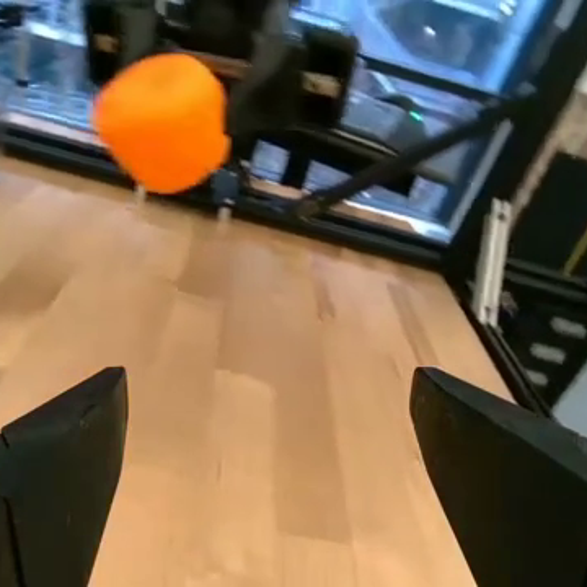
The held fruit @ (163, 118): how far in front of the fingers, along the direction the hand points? 7.3 in in the pointing direction.
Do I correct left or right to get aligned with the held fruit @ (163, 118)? Confirmed: left.
